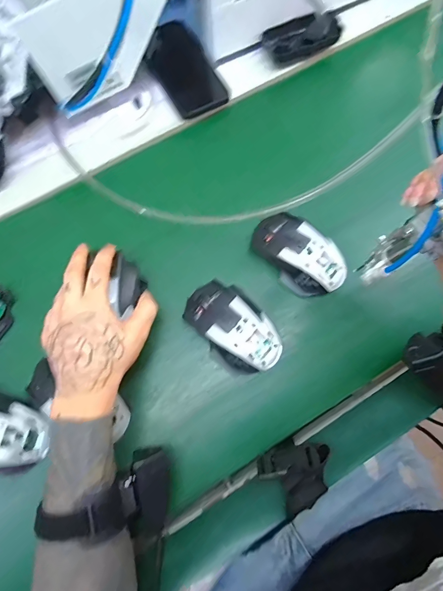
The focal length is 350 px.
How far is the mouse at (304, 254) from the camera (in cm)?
41.1
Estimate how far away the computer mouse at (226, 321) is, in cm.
39.1
